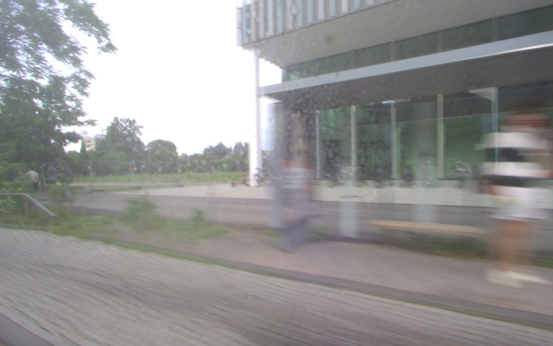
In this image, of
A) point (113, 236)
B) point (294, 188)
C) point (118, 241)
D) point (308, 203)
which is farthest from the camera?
point (113, 236)

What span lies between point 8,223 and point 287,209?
8887 millimetres

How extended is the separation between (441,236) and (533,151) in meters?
1.64

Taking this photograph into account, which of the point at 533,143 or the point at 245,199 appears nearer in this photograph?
the point at 533,143

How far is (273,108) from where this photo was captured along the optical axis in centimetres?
475

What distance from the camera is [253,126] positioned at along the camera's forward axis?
732 inches

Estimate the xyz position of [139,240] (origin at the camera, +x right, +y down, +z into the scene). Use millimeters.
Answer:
(-2801, 1321, 6315)

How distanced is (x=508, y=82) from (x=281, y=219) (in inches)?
140

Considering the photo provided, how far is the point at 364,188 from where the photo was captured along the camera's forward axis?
14379mm

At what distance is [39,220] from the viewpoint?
893cm

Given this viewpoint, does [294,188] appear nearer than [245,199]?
Yes

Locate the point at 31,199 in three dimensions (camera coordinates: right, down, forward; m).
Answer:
(-8.32, 0.85, 10.47)

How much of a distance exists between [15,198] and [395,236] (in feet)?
38.4

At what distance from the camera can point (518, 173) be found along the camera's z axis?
11.2ft

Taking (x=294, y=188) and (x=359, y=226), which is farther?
(x=359, y=226)

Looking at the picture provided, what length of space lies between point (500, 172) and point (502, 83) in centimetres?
151

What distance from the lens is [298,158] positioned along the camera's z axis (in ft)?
17.2

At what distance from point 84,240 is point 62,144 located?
96.1 feet

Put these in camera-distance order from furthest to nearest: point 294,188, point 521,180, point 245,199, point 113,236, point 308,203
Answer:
point 245,199 → point 113,236 → point 308,203 → point 294,188 → point 521,180

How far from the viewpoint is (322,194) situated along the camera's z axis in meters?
13.1

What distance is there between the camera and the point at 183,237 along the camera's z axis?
6.33 m

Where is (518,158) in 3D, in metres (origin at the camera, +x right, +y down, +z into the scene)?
(2.67, -0.16, 3.44)

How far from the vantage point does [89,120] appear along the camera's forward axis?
22.1 m
